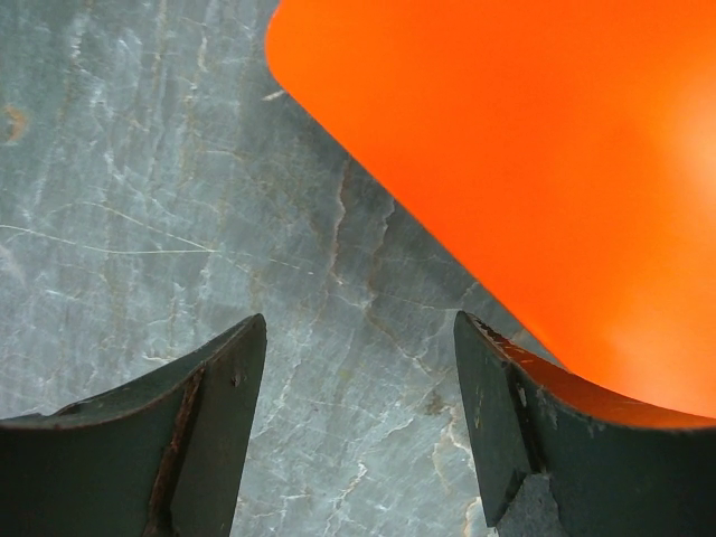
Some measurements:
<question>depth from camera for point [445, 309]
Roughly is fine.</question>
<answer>20 cm</answer>
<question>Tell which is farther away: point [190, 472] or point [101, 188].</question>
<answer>point [101, 188]</answer>
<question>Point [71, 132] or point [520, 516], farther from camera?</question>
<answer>point [71, 132]</answer>
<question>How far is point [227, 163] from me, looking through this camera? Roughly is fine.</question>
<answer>20 cm</answer>
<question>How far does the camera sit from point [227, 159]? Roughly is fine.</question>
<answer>20 cm</answer>
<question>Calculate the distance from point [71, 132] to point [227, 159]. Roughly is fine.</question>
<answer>8 cm</answer>
